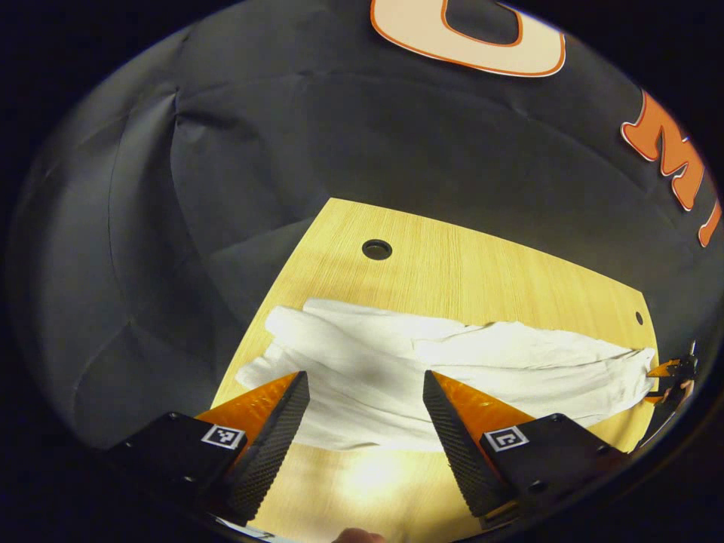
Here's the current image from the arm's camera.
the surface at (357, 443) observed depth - 208 mm
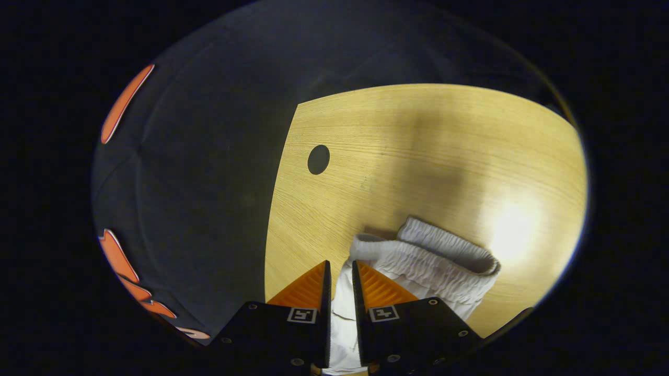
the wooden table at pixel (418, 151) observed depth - 177 mm
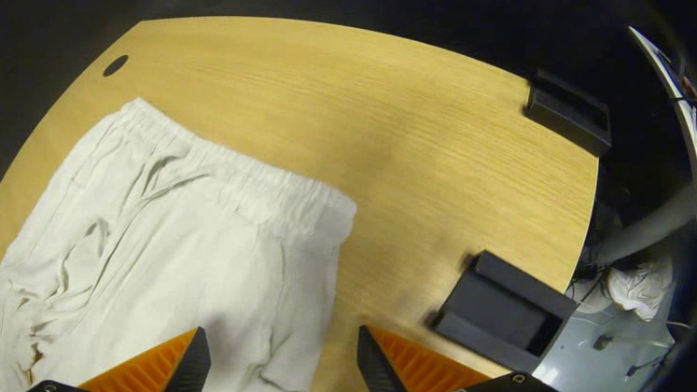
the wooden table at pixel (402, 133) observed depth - 221 mm
